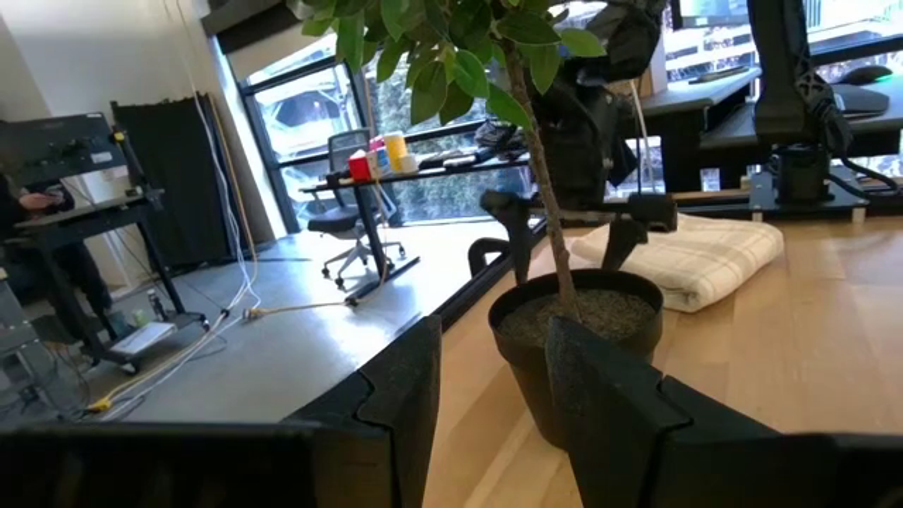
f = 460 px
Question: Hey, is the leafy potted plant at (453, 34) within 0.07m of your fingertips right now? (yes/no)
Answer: no

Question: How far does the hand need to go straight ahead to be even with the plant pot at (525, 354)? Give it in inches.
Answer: 6.1in in the pointing direction.

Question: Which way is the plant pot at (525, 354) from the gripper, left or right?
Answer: For the plant pot at (525, 354), it's right.

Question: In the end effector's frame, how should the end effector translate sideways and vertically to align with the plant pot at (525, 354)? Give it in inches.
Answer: Shift 1.3in right and 3.9in down.

